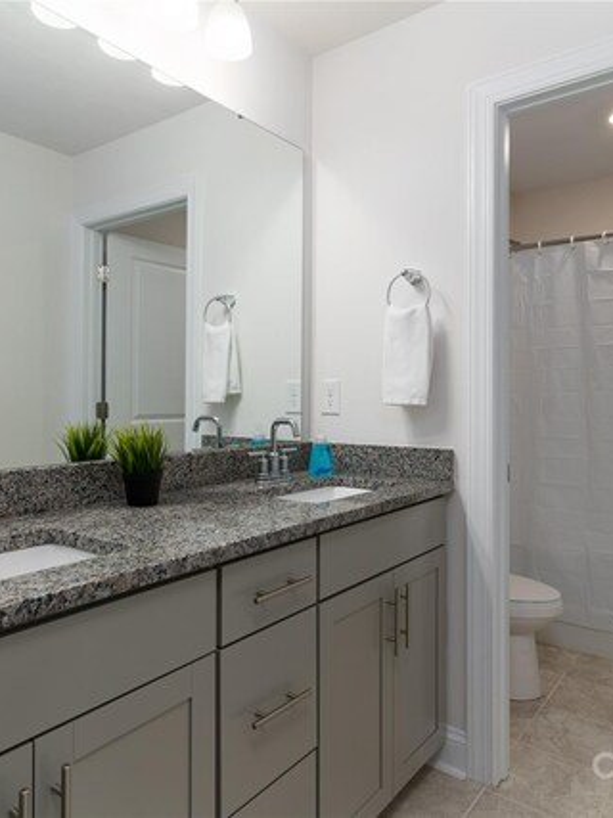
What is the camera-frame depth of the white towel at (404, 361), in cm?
188.3
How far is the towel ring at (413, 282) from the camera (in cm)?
192.6
